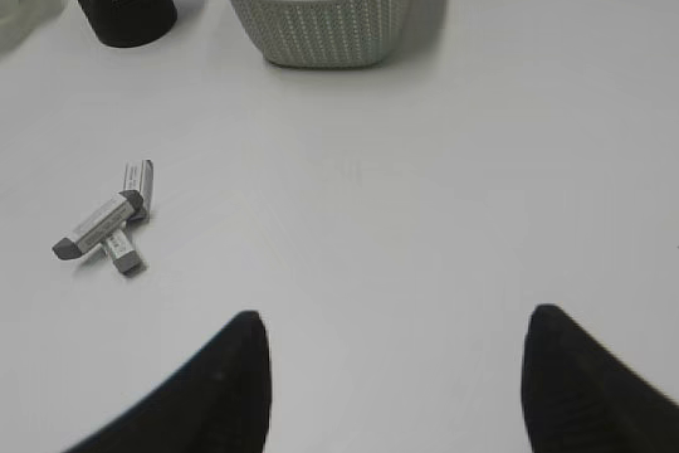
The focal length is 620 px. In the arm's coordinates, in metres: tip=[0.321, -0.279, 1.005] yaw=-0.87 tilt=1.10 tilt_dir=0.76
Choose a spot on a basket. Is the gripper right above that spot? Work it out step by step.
Basket: pixel (347, 29)
Where the gripper would land: below the image
Error right in the image ≈ -0.053 m
Error up in the image ≈ 0.373 m
Image right, in the arm's axes = (cos(yaw), sin(yaw)) = (cos(-0.87), sin(-0.87)) = (0.645, -0.764)
Image up, in the arm's axes = (-sin(yaw), cos(yaw)) = (0.764, 0.645)
Move = error right · image right + error up · image up = -0.053 · (0.645, -0.764) + 0.373 · (0.764, 0.645) = (0.251, 0.281) m
Goal = tip + move = (0.321, -0.279) + (0.251, 0.281) = (0.572, 0.002) m
Length of the move = √(0.251² + 0.281²) = 0.377 m
Lined up (within 0.02 m)? 0.377 ≥ 0.02, so no
